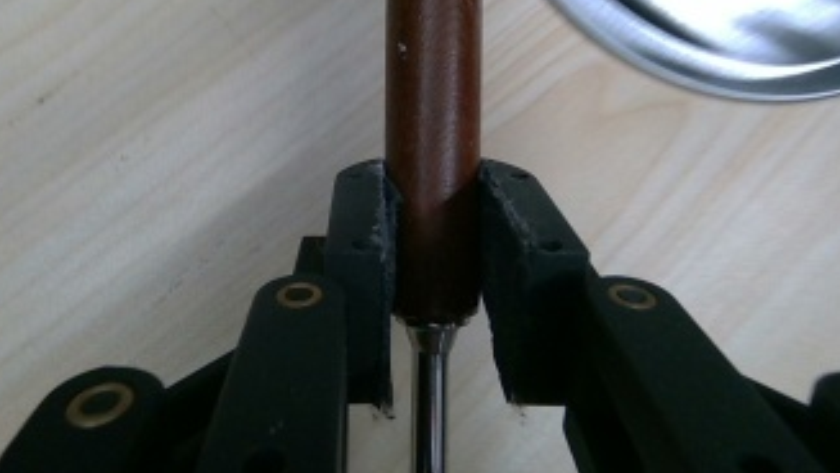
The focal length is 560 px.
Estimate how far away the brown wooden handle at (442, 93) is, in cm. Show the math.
Real span ≈ 1.5 cm
Edges: (388, 93), (478, 94)
Span in the image = √((478 - 388)² + (94 - 93)²) = 90 px
Distance from the camera = focal length × real span / span in the image = 560 × 1.5 / 90 = 9.3 cm
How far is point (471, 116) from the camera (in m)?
0.096
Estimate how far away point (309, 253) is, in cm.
8.8
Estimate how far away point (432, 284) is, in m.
0.094
